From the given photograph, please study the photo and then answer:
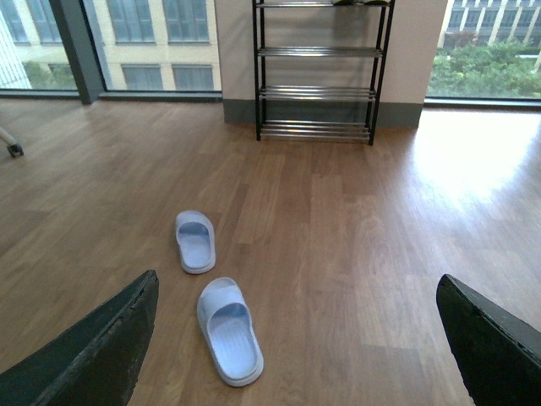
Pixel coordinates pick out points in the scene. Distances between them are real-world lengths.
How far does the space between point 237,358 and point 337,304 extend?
243 millimetres

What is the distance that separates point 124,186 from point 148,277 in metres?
1.15

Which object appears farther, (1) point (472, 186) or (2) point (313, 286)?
(1) point (472, 186)

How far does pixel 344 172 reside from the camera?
1.24 m

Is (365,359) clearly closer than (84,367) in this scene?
No

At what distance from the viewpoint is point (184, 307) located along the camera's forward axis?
72.1cm

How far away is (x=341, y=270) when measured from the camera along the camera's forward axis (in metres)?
0.80

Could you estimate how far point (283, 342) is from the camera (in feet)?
2.12

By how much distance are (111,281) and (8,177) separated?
2.485ft

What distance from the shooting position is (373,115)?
141.0cm

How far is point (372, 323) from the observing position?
67.5 centimetres

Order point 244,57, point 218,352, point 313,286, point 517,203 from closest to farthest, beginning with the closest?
point 218,352 → point 313,286 → point 517,203 → point 244,57

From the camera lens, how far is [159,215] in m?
1.00

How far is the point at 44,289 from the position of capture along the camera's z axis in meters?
0.76

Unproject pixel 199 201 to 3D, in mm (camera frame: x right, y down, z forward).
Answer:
(-225, -17, 1060)

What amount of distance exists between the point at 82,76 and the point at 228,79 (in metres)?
0.93

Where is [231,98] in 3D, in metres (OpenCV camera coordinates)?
(-0.177, -0.485, 1.503)
